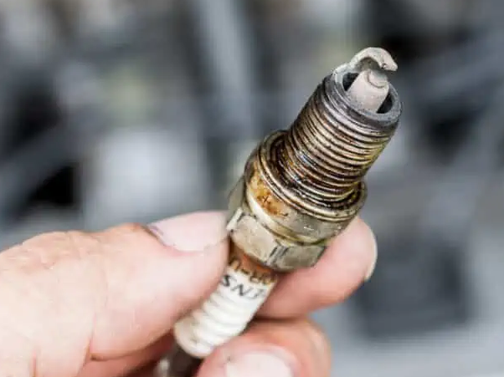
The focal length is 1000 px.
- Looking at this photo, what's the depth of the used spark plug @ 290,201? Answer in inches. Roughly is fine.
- 6 inches
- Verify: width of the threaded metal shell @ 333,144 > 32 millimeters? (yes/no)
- no
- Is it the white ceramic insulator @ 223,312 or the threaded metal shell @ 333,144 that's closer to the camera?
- the threaded metal shell
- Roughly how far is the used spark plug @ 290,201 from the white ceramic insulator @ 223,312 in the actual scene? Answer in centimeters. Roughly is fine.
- 3 centimeters
